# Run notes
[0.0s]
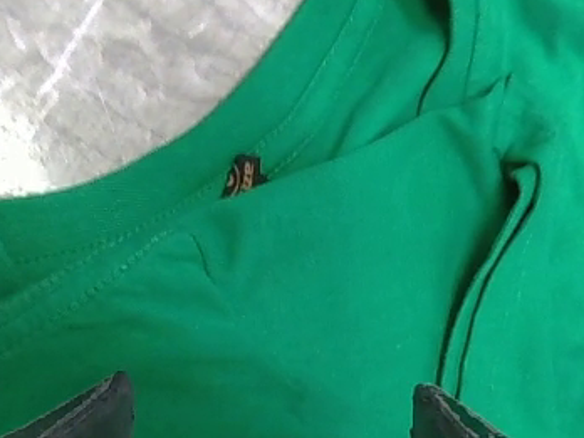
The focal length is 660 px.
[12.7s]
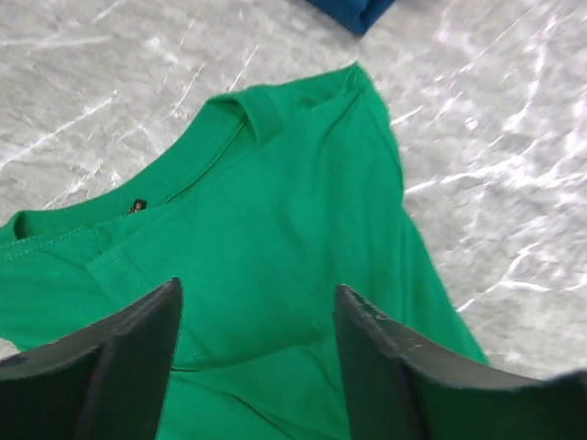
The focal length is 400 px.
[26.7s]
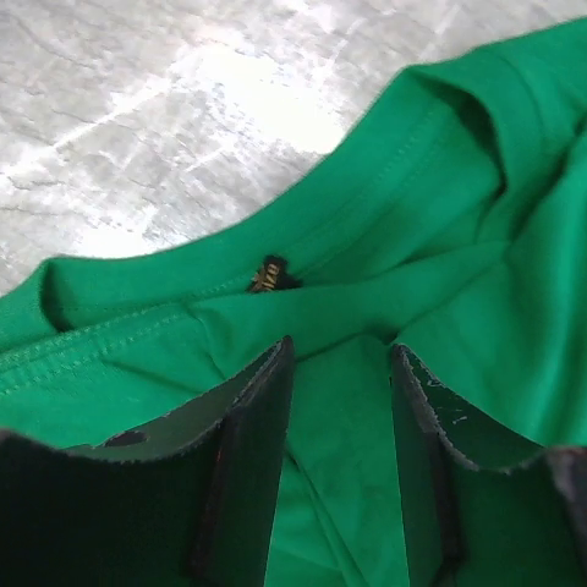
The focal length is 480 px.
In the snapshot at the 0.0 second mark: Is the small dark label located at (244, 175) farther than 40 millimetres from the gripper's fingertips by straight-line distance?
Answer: Yes
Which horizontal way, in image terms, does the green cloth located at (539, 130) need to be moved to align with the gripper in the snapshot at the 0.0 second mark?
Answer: Left
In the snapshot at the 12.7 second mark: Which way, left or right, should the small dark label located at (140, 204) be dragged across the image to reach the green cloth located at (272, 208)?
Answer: Right
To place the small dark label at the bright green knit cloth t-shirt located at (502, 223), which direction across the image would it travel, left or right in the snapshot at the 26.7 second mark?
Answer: Right
